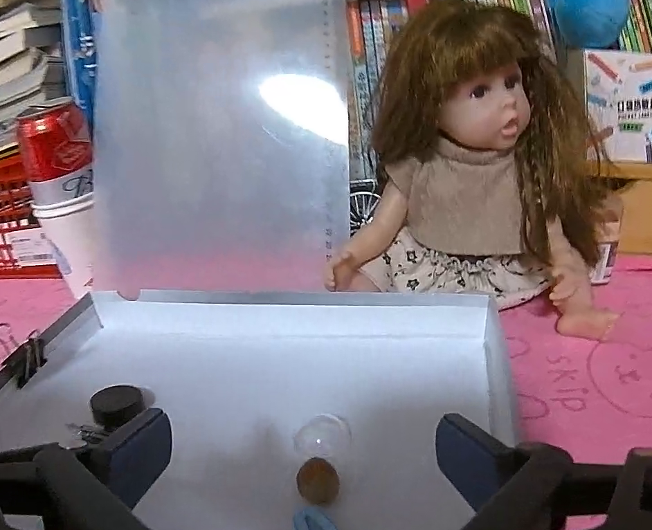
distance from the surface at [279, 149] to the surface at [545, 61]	22.1 centimetres.
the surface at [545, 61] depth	32.9 centimetres.
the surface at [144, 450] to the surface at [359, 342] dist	23.9 centimetres.
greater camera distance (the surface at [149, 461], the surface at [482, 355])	The surface at [482, 355].
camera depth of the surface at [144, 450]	11.1 centimetres.
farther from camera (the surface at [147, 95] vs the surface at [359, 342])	The surface at [147, 95].
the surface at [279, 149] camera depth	41.7 centimetres.
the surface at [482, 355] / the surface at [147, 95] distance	35.0 centimetres.
